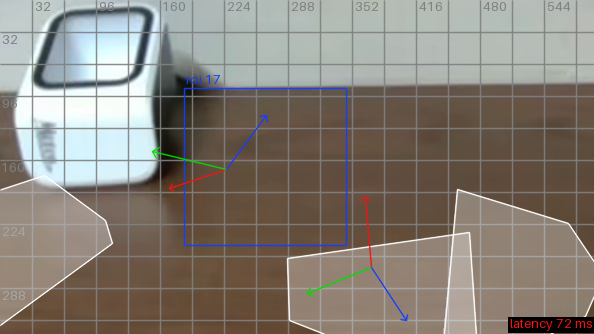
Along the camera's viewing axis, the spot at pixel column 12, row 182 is 0.519 m out.
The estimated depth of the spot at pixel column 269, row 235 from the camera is 0.432 m.
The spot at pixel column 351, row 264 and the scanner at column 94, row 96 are 0.195 m apart.
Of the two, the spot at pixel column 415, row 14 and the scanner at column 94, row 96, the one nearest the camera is the scanner at column 94, row 96.
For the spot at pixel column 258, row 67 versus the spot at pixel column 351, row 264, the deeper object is the spot at pixel column 258, row 67.
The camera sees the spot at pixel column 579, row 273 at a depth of 0.370 m.
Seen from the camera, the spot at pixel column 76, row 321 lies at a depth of 0.383 m.
